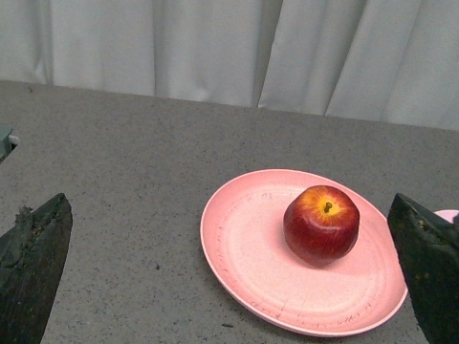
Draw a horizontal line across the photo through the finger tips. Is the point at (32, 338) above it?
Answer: no
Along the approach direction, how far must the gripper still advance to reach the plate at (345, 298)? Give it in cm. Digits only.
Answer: 17.6
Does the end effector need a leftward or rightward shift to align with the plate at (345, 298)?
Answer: right
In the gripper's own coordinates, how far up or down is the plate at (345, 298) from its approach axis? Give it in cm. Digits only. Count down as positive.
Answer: 27.3
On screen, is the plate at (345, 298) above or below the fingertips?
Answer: below
